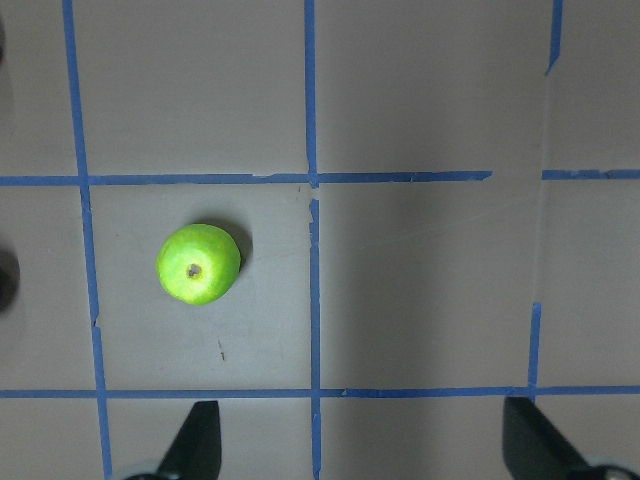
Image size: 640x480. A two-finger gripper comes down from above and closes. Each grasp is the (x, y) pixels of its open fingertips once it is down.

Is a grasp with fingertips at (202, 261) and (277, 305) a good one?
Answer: No

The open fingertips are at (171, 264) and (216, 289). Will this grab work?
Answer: No

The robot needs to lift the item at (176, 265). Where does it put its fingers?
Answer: [[172, 226], [230, 295]]

